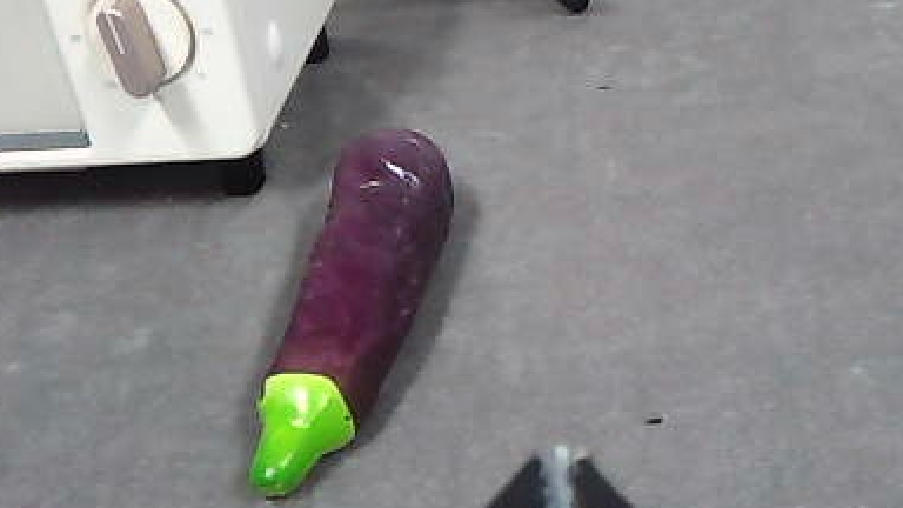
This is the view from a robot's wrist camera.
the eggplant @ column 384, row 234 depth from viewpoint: 34 centimeters
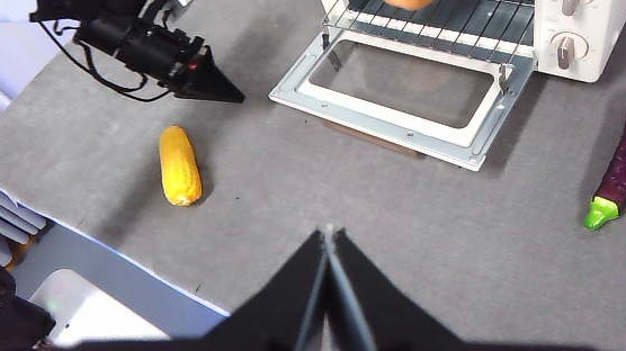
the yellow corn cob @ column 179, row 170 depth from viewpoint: 64 centimeters
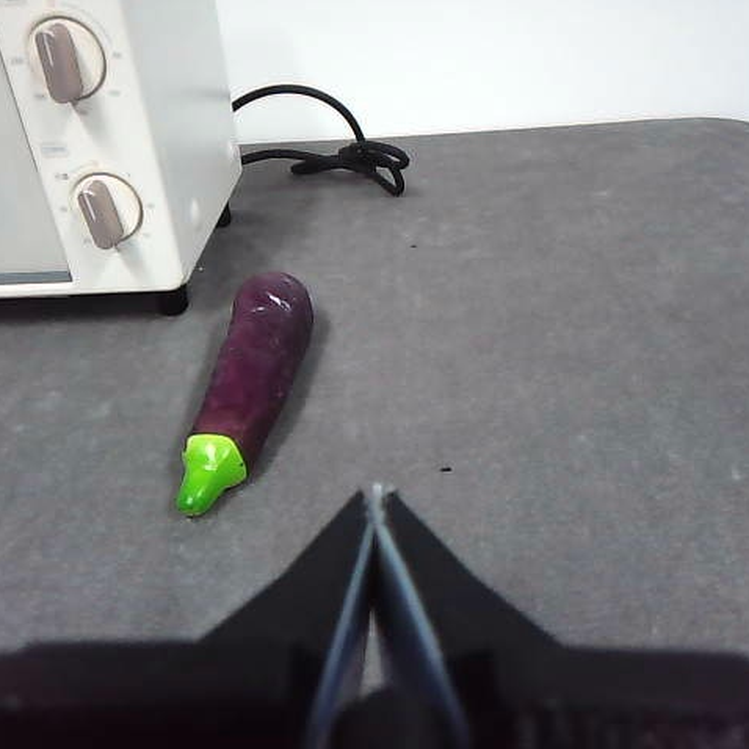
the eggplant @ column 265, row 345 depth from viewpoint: 34 centimeters
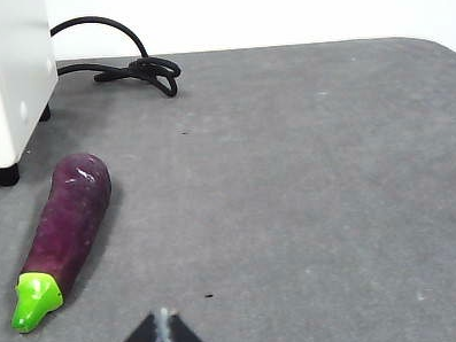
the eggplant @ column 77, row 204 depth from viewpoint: 35 centimeters
